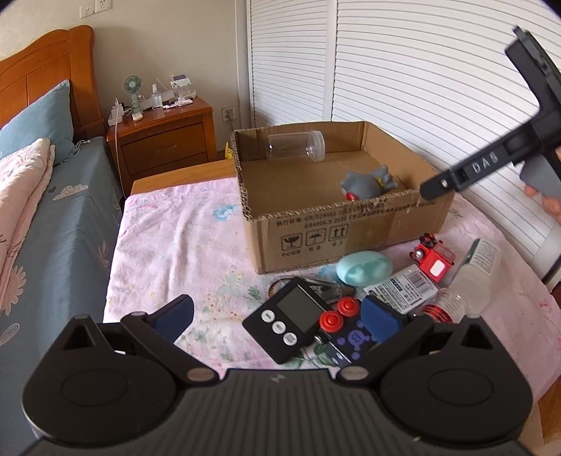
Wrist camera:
Operator: Range to the teal oval case located at x=365, y=268?
Robot: Approx. 9.6 in
Operator: Is it the case that the pink flowered cloth located at x=182, y=246 is closer to the camera than the black digital timer located at x=291, y=317? (Y/N)
Robot: N
Operator: Do you think the red toy vehicle located at x=433, y=260 or the wooden nightstand located at x=165, y=140 is closer to the camera?
Robot: The red toy vehicle
Operator: Pick the nearer of the barcoded packet located at x=403, y=289 and point x=348, y=346.
Robot: Point x=348, y=346
Operator: Report the depth difference of point x=297, y=33 with respect to point x=125, y=420.
Robot: Approx. 29.8 in
